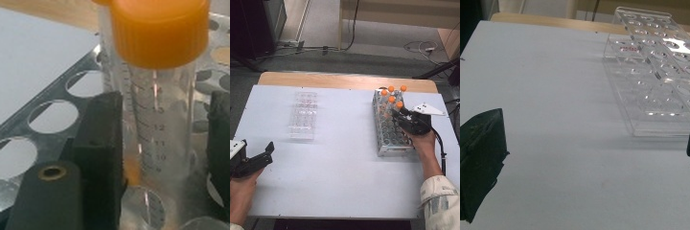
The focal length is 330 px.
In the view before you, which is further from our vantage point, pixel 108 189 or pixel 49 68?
pixel 49 68

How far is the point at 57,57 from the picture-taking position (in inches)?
11.88

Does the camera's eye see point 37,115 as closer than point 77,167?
No

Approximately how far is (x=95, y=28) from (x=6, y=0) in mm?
150

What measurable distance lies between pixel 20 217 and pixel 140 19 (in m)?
0.04

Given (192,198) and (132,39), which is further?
(192,198)

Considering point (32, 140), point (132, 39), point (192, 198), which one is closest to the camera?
point (132, 39)

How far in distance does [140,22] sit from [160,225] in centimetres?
5.5

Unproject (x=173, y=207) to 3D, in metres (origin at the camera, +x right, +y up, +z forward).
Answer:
(0.017, -0.027, 0.094)

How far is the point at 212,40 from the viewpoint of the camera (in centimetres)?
16.2

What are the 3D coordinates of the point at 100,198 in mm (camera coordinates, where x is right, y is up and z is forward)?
(-3, -18, 73)

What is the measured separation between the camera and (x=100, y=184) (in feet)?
0.24

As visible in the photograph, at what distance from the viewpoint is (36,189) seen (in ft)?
0.22

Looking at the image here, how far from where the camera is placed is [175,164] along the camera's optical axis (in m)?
0.10

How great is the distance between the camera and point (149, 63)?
0.07 metres

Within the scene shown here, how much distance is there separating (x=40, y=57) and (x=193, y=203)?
0.24m

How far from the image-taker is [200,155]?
9.5cm

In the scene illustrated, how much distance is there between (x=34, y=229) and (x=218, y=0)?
2161 millimetres

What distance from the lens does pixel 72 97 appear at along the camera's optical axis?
0.14 metres

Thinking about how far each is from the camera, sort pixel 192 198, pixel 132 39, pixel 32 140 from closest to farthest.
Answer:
pixel 132 39
pixel 192 198
pixel 32 140

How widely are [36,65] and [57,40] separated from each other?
0.140 feet

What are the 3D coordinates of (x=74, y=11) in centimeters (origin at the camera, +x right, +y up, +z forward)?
(-4.9, 12.7, 41.9)

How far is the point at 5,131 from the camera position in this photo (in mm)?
125
